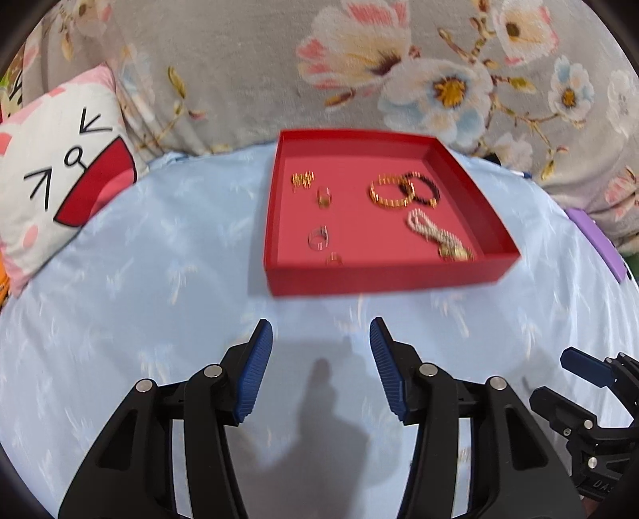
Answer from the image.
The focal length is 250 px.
How much distance separates the camera from the spot at pixel (162, 208)? A rough figure will do.
About 28 centimeters
Please report the distance between the lens and the spot at pixel (423, 179). A rough figure will do.
About 32 centimeters
How far back from the lens is the gold pendant at (457, 253)? A rough figure will do.
About 22 centimeters
Estimate how far from the lens the floral grey blanket at (240, 72) is. A rough figure will do.
About 30 centimeters
What's the length of the vector from the gold pendant at (457, 253) to the red tray at (383, 282)? A rough figure will do.
About 10 centimeters
